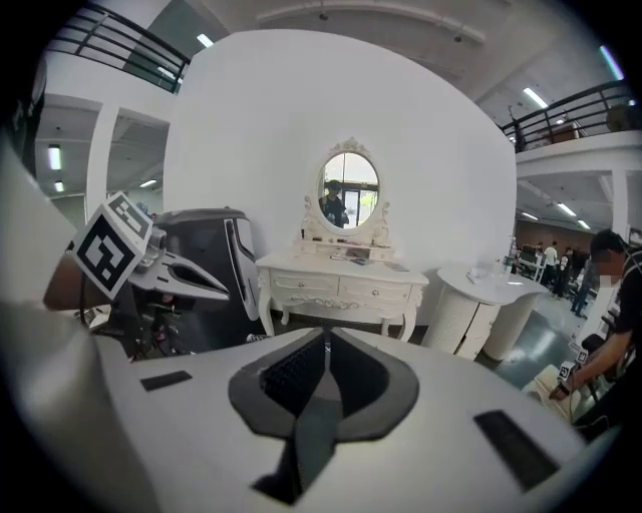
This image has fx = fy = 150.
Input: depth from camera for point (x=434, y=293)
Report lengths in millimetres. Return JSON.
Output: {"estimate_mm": 1138}
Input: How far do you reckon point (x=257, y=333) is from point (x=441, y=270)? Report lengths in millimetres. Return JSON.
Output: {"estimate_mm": 1445}
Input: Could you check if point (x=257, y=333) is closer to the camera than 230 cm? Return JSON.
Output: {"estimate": true}
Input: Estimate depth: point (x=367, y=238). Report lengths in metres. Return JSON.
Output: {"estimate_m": 1.097}
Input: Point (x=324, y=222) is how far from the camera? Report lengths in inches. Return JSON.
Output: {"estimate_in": 43.7}
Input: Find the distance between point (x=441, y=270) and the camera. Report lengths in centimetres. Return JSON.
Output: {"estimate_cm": 91.6}
